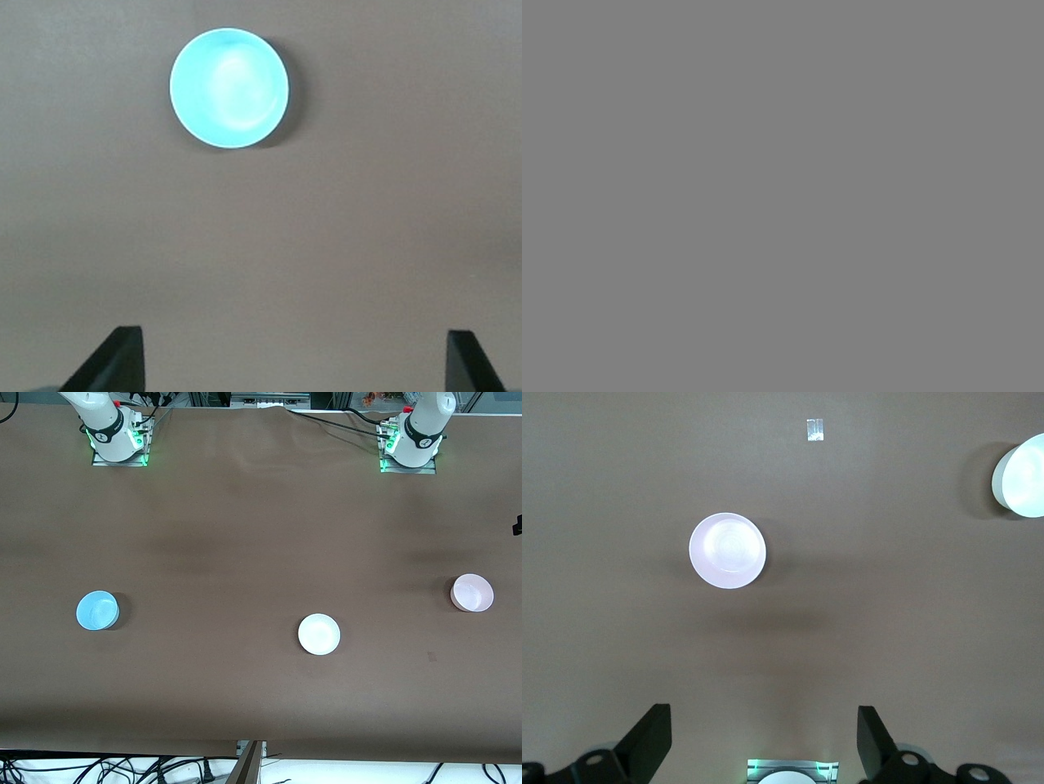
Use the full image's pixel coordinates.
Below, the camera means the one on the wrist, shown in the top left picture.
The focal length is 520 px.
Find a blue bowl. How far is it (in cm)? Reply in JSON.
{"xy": [231, 89], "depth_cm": 56.0}
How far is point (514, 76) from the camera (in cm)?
54.8
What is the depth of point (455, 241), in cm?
58.0
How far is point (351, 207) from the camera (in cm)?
58.0
